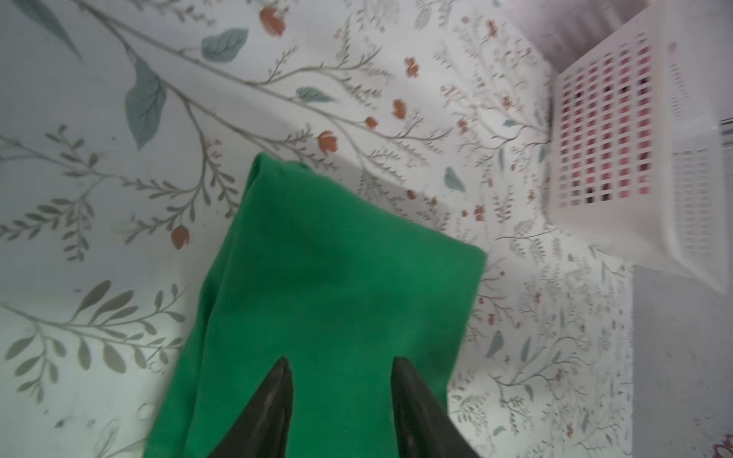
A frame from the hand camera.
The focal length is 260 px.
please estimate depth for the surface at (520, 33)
Depth: 31.5 centimetres.
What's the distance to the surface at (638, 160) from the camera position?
It's about 23.8 centimetres away.
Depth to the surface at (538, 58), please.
Somewhere near 33.5 centimetres.
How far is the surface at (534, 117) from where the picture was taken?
Looks like 32.2 centimetres.
